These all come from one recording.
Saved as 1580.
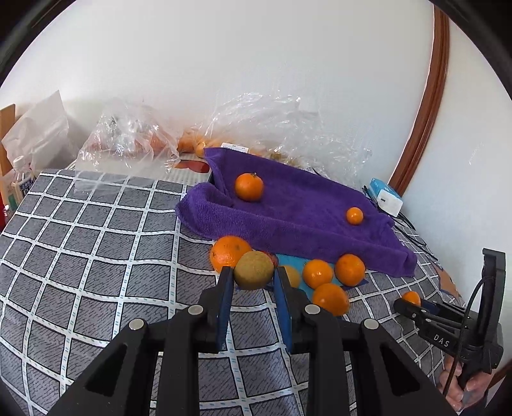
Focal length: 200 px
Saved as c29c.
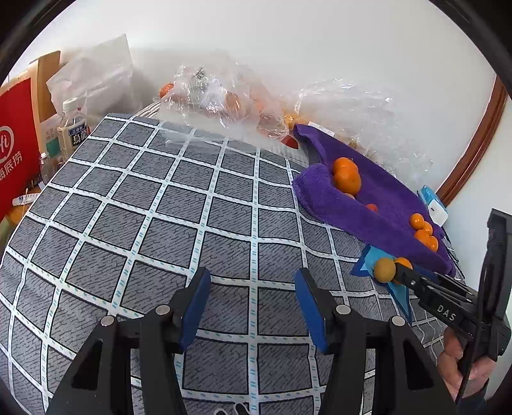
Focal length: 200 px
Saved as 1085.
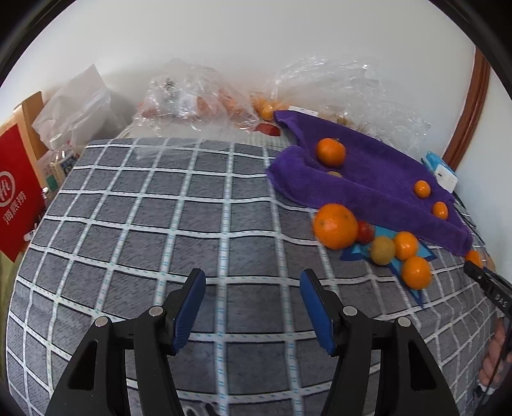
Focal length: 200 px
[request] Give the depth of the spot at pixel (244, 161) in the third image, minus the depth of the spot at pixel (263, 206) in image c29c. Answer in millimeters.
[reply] 36 mm
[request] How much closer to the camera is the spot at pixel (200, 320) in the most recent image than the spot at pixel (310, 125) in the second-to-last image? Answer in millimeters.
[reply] 206 mm
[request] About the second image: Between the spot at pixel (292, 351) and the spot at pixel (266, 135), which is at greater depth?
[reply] The spot at pixel (266, 135)
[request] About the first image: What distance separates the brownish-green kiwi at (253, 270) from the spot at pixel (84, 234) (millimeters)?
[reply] ~177 mm
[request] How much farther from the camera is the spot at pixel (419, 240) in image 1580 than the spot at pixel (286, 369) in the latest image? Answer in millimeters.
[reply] 327 mm
